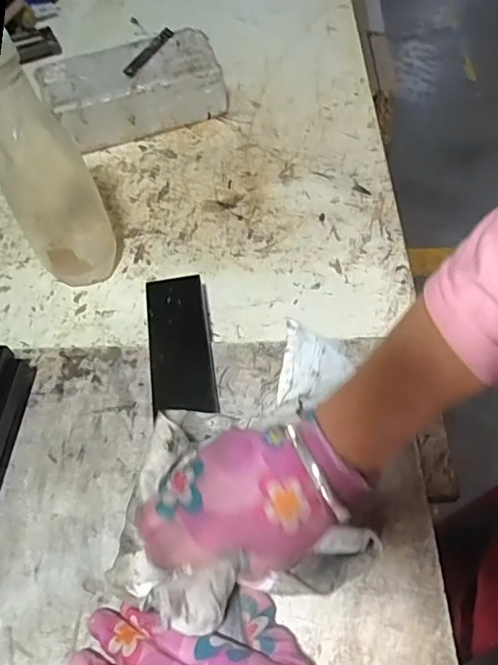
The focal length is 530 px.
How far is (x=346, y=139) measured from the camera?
0.621 meters

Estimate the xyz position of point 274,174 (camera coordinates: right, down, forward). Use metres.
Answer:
(0.029, -0.180, 0.601)

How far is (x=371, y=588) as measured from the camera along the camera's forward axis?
0.350 meters

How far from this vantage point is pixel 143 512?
0.319 meters

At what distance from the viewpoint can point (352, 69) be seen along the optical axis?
0.704m

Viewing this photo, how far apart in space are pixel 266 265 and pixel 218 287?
2.12 inches

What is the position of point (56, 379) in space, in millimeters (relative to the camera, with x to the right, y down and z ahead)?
(-166, 41, 452)

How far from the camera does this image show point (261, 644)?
31.8 cm

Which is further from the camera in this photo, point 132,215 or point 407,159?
point 407,159

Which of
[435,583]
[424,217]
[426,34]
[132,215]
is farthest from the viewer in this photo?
[426,34]

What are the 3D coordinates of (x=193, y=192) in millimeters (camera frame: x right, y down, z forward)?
(-63, -158, 594)

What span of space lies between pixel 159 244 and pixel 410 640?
0.411 metres

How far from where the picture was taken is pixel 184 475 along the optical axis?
32.3 cm

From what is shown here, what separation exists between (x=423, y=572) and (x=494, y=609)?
0.063m

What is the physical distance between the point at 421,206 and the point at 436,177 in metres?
0.171

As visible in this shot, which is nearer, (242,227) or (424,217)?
(242,227)

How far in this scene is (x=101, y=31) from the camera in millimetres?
802

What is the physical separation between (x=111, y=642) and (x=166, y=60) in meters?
0.594

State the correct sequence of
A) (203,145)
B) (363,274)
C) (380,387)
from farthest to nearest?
1. (203,145)
2. (363,274)
3. (380,387)

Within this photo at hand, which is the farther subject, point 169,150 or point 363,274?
point 169,150

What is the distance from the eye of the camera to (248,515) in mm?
292

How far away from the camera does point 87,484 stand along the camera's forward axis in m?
0.400

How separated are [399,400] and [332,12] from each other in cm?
71.2
